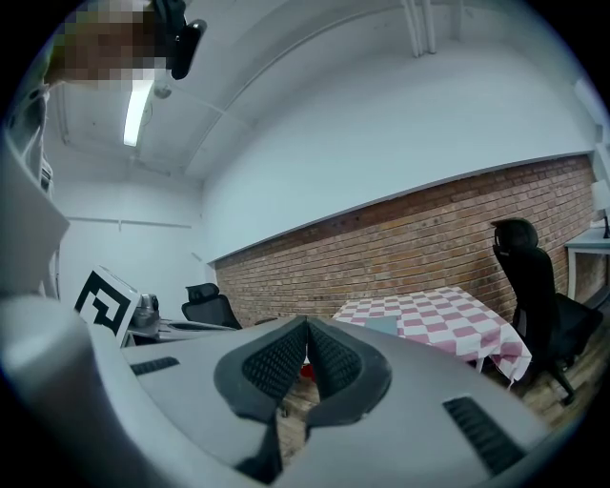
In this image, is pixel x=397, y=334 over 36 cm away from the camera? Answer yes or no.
Yes.
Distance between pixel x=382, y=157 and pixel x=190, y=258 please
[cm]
292.7
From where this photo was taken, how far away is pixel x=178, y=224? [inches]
79.9
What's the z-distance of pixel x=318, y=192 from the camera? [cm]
109.7
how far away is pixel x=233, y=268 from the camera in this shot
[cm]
197.5
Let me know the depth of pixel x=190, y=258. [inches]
81.9
